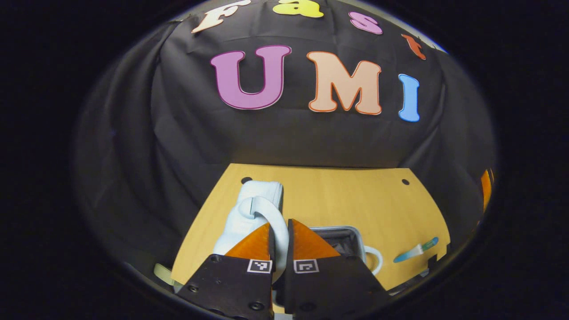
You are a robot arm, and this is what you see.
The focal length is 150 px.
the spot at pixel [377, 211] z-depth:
44.1 cm
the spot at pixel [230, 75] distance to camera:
42.0 cm
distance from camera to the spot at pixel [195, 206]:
79.9 cm
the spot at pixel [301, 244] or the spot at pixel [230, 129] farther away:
The spot at pixel [230, 129]
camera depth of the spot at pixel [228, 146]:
65.3 cm
